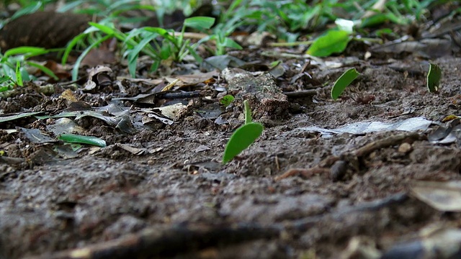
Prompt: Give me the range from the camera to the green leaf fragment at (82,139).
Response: approximately 11.9 inches

